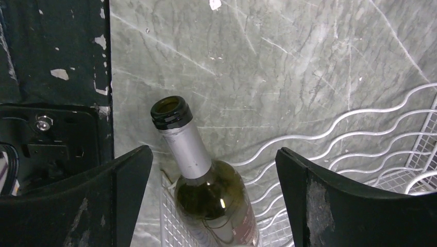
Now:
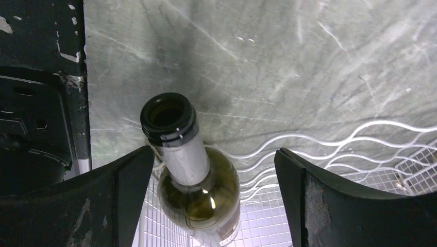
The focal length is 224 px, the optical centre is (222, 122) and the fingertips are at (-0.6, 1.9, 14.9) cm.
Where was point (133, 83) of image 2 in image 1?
[145, 106]
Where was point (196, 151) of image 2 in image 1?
[194, 138]
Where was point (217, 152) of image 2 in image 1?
[221, 161]
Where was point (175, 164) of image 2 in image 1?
[179, 150]
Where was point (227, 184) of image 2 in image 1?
[233, 186]
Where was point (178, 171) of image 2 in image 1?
[182, 160]
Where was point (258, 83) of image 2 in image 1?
[236, 92]
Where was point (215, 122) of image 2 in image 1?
[213, 136]
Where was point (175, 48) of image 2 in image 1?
[170, 73]
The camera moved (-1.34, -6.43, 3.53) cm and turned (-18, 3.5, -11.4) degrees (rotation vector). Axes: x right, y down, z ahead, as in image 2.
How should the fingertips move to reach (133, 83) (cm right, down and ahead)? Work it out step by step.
In image 1: (145, 106)
Lens distortion: small
With the camera's turn undone = (145, 106) rotated by (18, -3.5, 11.4) degrees = (134, 11)
Shift in y = 11 - 83 = -72 px
Pixels from centre = 11 - 122 = -111 px
Depth = (focal length · move down - pixels from centre · move ahead) / shift = (224 · (-6.43) - (-111) · 3.53) / (-72) = (-1440.32 - (-391.83)) / (-72) = -1048.49 / (-72) = 14.6 cm
Right of the camera = (x - centre x) · depth / focal length = (133 - 222) · 14.6 / 224 = -5.8 cm
Down from the camera = (y - centre y) · depth / focal length = (83 - 122) · 14.6 / 224 = -2.5 cm
From the fingertips = (right, down, depth) - fingertips = (-5.8, -2.5, 14.6) - (-0.6, 1.9, 14.9) = (-5.2, -4.4, -0.3) cm
Between the fingers? no
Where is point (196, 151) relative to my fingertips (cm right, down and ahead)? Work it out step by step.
In image 1: (194, 138)
Lens distortion: small
With the camera's turn undone = (194, 138) rotated by (18, -3.5, 11.4) degrees = (183, 59)
Shift in y = 59 - 151 = -92 px
Pixels from centre = 59 - 122 = -63 px
Depth = (focal length · move down - pixels from centre · move ahead) / shift = (224 · (-6.43) - (-63) · 3.53) / (-92) = (-1440.32 - (-222.39)) / (-92) = -1217.93 / (-92) = 13.2 cm
Right of the camera = (x - centre x) · depth / focal length = (196 - 222) · 13.2 / 224 = -1.5 cm
Down from the camera = (y - centre y) · depth / focal length = (151 - 122) · 13.2 / 224 = 1.7 cm
From the fingertips = (right, down, depth) - fingertips = (-1.5, 1.7, 13.2) - (-0.6, 1.9, 14.9) = (-0.9, -0.2, -1.7) cm
Between the fingers? maybe
